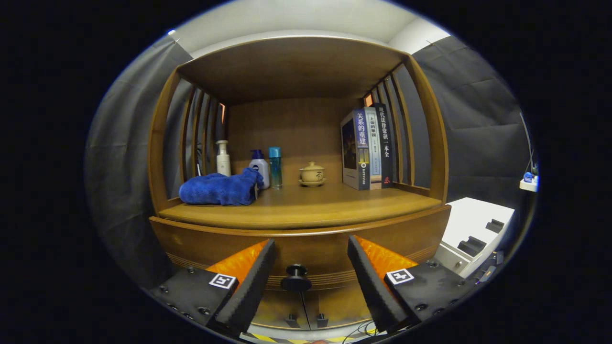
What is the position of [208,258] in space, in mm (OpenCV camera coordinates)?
(-166, 149, 182)

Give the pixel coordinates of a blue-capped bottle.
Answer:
[259, 167]

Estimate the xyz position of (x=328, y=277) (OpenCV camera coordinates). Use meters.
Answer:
(0.026, 0.170, 0.189)

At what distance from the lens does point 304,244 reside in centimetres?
18.4

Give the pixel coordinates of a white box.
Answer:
(473, 229)

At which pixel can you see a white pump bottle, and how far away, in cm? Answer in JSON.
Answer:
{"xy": [223, 157], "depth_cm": 44.6}

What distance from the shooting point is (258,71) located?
309 mm

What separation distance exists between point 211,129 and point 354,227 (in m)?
0.504

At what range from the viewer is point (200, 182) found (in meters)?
0.272

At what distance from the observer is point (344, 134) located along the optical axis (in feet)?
1.612

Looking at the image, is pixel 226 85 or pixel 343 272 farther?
pixel 226 85

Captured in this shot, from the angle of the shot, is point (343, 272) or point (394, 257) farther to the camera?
point (343, 272)

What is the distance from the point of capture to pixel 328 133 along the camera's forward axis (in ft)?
1.805

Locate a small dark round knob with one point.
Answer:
(296, 277)

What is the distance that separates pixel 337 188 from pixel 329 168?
15.3 centimetres

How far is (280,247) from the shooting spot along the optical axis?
18.3 cm

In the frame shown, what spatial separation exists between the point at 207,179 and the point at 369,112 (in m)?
0.454

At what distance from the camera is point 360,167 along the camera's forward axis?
0.387 meters

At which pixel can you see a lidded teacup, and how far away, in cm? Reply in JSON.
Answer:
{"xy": [312, 173], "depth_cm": 47.0}

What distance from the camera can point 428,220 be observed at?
0.197 m

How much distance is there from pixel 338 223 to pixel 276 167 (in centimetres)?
32.9

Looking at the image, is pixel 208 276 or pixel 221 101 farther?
pixel 221 101

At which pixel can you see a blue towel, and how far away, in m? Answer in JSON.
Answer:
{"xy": [221, 188], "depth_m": 0.265}
